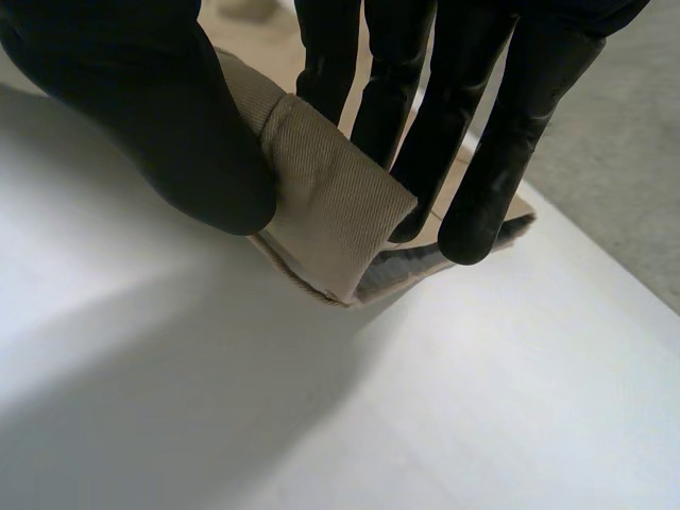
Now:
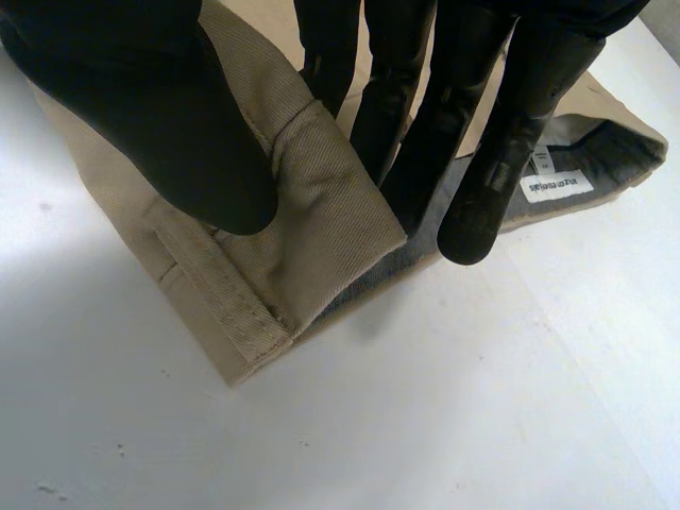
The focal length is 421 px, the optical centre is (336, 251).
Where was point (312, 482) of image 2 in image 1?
out of view
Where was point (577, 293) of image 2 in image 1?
[442, 410]
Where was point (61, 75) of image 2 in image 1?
on the gripper
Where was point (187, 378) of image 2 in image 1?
out of view
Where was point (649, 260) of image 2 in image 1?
[503, 342]
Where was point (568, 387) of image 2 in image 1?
out of view
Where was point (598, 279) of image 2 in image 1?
[460, 384]
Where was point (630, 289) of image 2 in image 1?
[493, 382]
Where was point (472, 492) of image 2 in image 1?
out of view
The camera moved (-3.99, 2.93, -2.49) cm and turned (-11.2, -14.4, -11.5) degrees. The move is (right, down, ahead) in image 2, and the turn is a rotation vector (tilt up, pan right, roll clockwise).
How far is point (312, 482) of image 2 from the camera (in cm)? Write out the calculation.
Match in image 1: out of view, so can't triangulate
Estimated depth ≈ 12.7 cm
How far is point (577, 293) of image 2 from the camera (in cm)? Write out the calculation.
Match in image 1: (442, 410)
Lens distortion: small
With the camera's turn undone = (442, 410) rotated by (11.2, 14.4, 11.5) degrees = (526, 360)
Parallax in y = 360 - 293 = 67 px
Pixels from centre = 360 - 251 = 109 px
Depth = (focal length · move down - pixels from centre · move ahead) / parallax = (421 · 2.93 - 109 · (-2.49)) / 67 = (1233.53 - (-271.41)) / 67 = 1504.94 / 67 = 22.5 cm
